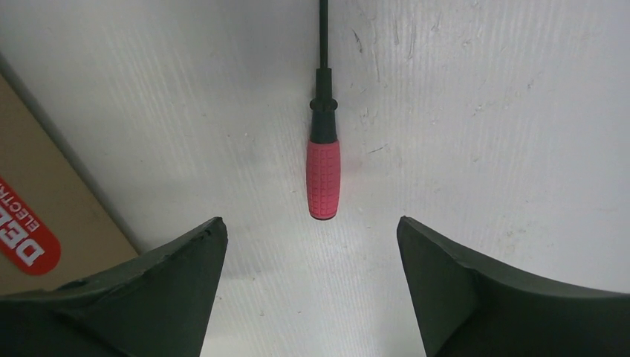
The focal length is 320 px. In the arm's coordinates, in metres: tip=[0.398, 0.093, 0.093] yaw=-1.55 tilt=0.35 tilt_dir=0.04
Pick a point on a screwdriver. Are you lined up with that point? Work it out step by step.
Screwdriver: at (322, 150)
Going straight down, the gripper lands at: (313, 164)
Offset right in the picture ≈ 0.005 m
Offset up in the picture ≈ 0.009 m
Picture right, in the arm's axes = (cos(yaw), sin(yaw)) = (cos(-1.55), sin(-1.55)) = (0.021, -1.000)
Picture up, in the arm's axes = (-sin(yaw), cos(yaw)) = (1.000, 0.021)
Move = offset right * picture right + offset up * picture up = 0.005 * (0.021, -1.000) + 0.009 * (1.000, 0.021) = (0.009, -0.005) m
Goal = tip + move = (0.398, 0.093) + (0.009, -0.005) = (0.407, 0.088) m
Length of the move = sqrt(0.009^2 + (-0.005)^2) = 0.010 m
Lined up (within 0.02 m)? 0.010 < 0.02, so yes
